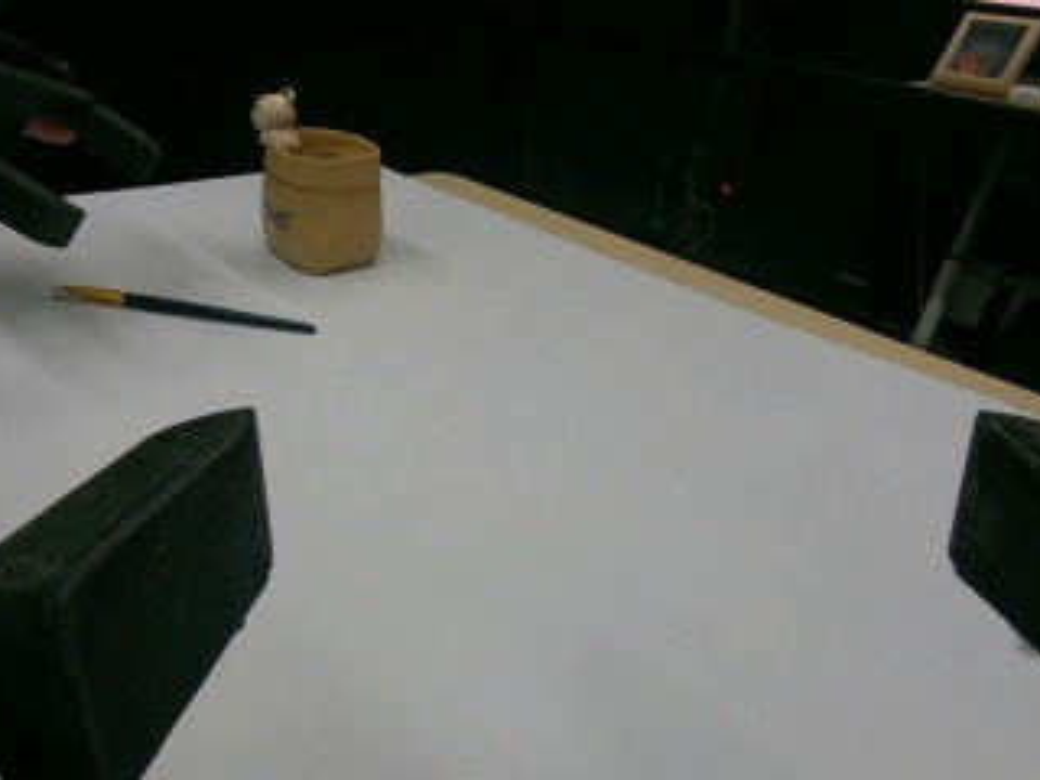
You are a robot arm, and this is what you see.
Query: From where this photo was taken, how far away is the tan cup at (323, 183)?
Result: Around 43.1 cm.
Query: If I'm looking through this camera, how far away is the pencil at (102, 297)?
Result: I'd say 39.3 cm.
Query: Does a 10 cm opening suffice to grasp the tan cup at (323, 183) across its width? (yes/no)
Result: yes
Query: Measure the straight-line distance from the pencil at (102, 297) to the tan cup at (323, 183).
Result: They're about 14.0 cm apart.
